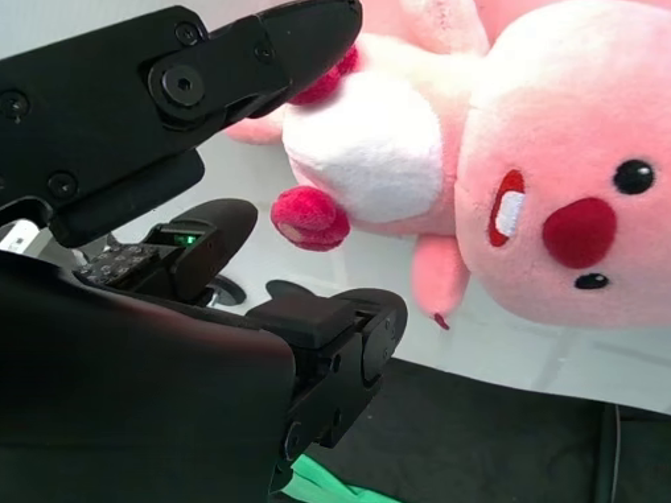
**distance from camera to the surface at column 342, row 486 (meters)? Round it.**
It's 0.80 meters away.

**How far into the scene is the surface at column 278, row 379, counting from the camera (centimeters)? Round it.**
That's 8 centimeters.

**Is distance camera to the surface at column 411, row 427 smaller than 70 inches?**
yep

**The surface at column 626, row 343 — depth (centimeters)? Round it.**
Looks like 38 centimeters.

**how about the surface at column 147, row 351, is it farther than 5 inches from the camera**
nope

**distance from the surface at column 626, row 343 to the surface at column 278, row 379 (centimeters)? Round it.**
They're about 37 centimeters apart.

